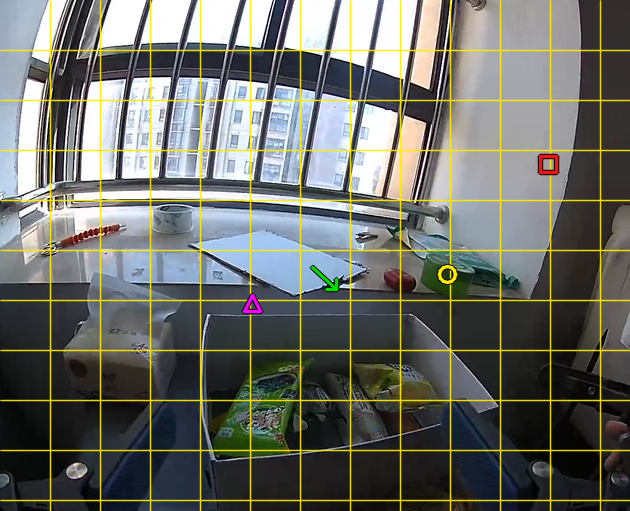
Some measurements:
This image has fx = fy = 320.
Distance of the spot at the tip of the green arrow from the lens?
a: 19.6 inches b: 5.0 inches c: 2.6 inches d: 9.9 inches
a: 19.6 inches
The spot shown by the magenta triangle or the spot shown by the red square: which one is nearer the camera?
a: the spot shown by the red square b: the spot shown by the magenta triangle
b: the spot shown by the magenta triangle
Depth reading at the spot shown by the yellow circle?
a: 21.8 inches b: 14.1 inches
a: 21.8 inches
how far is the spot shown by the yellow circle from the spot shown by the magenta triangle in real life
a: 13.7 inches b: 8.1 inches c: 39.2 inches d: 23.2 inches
a: 13.7 inches
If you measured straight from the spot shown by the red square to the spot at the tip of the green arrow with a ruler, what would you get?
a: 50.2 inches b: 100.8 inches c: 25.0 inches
c: 25.0 inches
